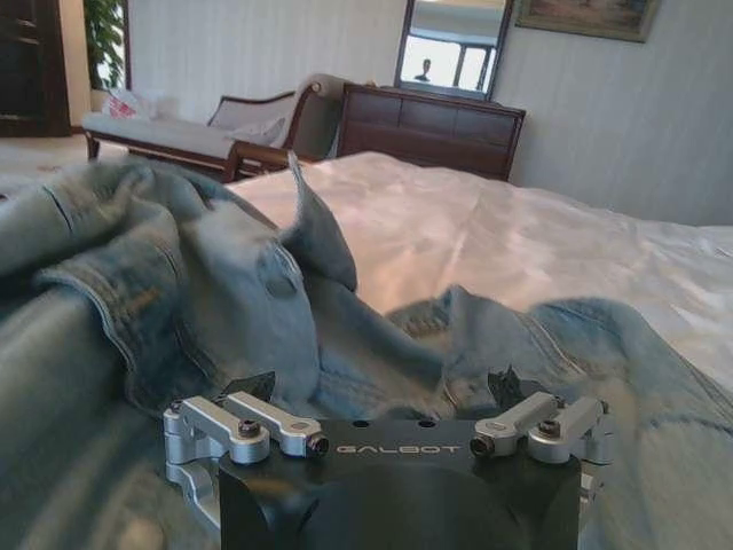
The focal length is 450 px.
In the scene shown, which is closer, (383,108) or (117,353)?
(117,353)

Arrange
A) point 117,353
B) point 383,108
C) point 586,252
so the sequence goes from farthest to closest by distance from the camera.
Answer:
point 383,108 → point 586,252 → point 117,353

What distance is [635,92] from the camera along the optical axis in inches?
114.12

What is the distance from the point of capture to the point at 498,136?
9.049 feet

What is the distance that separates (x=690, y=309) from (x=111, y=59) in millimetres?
5967

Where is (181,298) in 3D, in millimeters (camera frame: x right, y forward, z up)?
(-116, 289, -14)

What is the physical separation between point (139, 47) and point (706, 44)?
4.175m

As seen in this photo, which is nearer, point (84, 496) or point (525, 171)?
point (84, 496)

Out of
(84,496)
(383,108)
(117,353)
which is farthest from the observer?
(383,108)

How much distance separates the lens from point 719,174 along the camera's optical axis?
2.907 meters

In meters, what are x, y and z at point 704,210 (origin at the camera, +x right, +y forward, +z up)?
(2.323, 2.994, 0.453)

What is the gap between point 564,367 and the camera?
0.281 m

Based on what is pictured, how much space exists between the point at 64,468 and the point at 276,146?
9.603 ft

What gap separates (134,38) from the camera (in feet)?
12.365

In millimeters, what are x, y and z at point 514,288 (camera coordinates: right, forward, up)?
(188, 547, -13)

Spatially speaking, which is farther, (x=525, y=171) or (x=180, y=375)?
(x=525, y=171)

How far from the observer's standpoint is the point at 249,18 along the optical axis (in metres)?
3.447

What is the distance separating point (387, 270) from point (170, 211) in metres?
0.281

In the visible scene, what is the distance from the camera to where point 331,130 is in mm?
3253

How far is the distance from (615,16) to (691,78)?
615 millimetres

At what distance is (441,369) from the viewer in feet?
1.023

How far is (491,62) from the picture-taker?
304.9 cm

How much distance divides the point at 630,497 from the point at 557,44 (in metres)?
3.413
